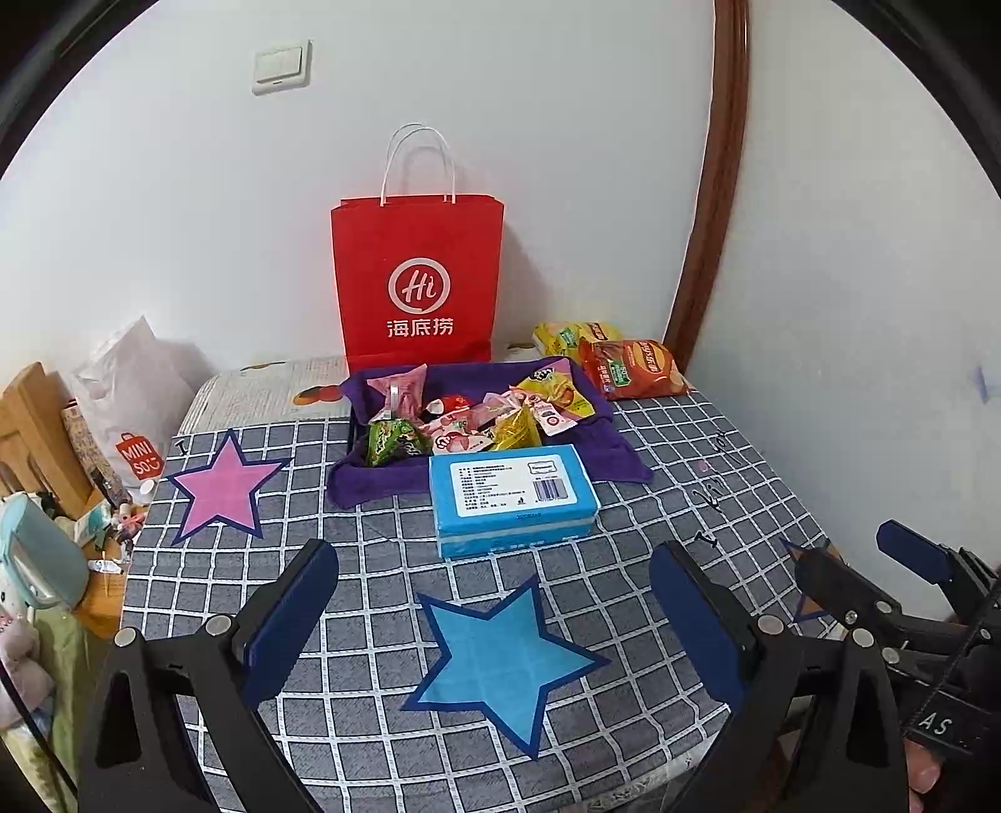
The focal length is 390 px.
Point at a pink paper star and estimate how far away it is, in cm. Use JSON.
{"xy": [220, 489], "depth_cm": 38.2}
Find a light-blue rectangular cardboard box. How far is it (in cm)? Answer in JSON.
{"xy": [519, 498], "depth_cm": 35.5}
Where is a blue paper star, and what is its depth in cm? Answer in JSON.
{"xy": [498, 665], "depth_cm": 28.1}
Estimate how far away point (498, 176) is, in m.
0.52
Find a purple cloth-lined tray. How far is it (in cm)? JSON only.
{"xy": [606, 455], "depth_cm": 44.5}
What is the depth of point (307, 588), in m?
0.09
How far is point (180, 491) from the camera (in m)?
0.37
